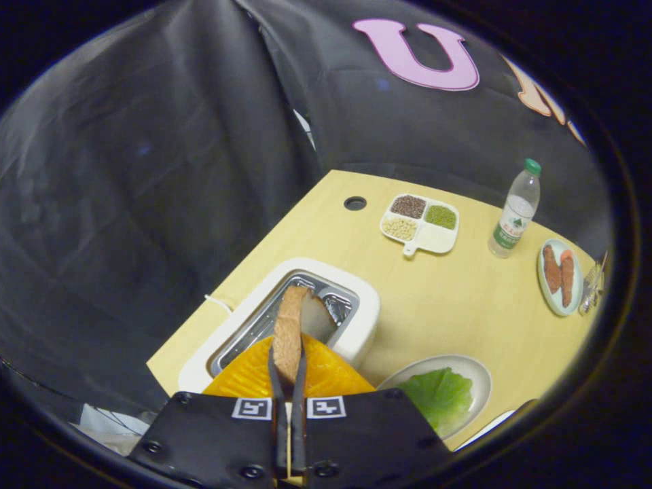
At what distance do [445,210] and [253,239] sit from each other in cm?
51.2

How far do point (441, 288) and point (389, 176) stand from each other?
412mm

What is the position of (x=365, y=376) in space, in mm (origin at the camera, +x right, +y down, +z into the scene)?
(58, 187, 230)

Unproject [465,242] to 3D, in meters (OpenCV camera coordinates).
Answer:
(0.254, -0.008, 0.346)

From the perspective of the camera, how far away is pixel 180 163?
39.7 centimetres

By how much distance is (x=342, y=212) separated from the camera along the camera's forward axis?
45.3 cm

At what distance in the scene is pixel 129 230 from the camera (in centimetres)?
35.0

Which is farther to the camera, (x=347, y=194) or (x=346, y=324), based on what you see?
(x=347, y=194)

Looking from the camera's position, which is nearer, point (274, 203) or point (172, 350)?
point (172, 350)

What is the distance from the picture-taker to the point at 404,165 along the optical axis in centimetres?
53.8

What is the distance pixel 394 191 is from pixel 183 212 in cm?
49.6

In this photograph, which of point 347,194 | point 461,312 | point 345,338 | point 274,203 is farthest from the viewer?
point 274,203

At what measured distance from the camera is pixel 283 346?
10.3 cm

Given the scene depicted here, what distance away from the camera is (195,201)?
46.4 cm

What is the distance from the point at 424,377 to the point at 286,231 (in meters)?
0.374

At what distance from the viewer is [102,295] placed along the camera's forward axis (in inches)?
12.48

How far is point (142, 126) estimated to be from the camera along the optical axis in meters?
0.283

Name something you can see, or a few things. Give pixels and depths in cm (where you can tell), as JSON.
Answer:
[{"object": "round plate", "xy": [478, 376]}, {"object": "toaster", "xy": [360, 308], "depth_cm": 14.9}, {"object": "water bottle", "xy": [515, 210]}, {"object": "pale wooden worktop", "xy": [434, 298], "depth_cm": 29.1}, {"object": "green leaf", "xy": [439, 398]}]
